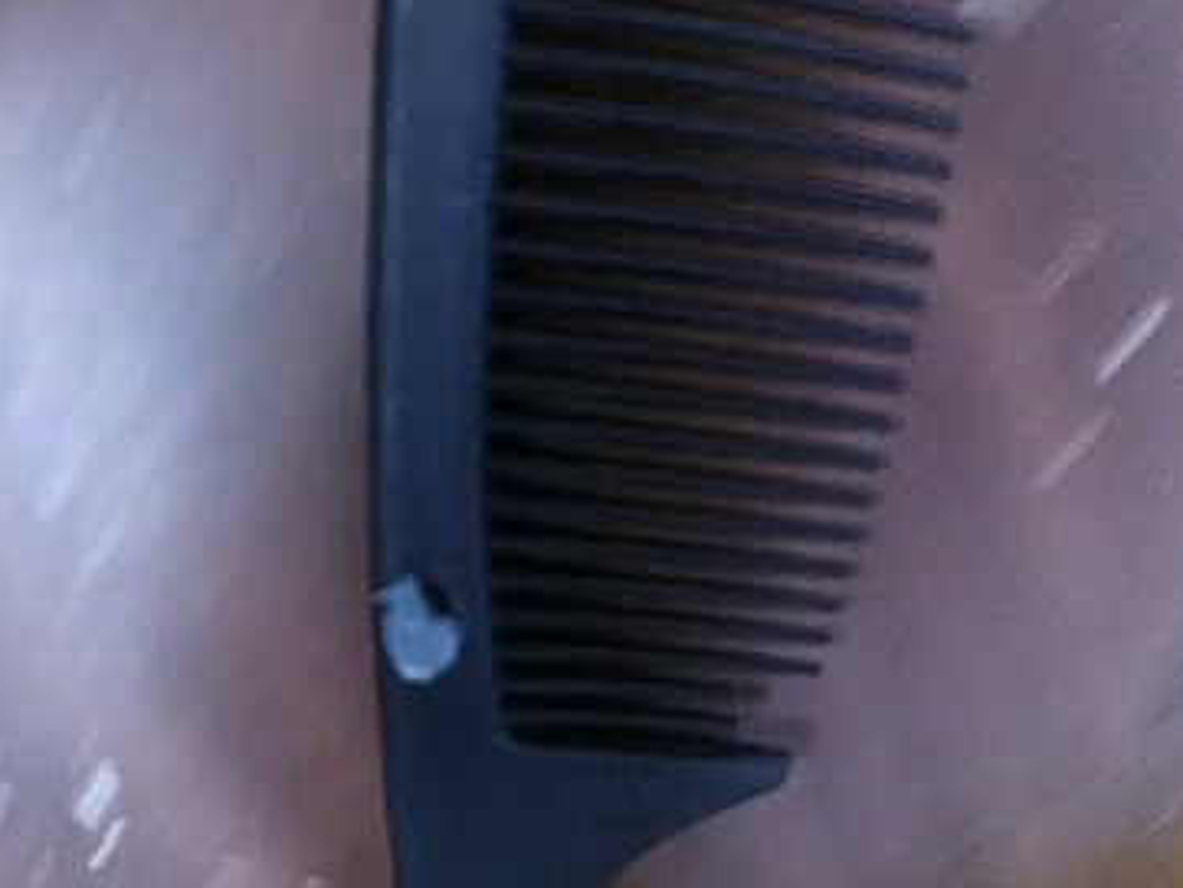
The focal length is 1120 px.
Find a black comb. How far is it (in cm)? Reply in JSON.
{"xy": [676, 31], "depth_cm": 4.5}
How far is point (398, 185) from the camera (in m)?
0.05
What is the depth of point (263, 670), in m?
0.06
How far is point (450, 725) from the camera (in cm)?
6.3
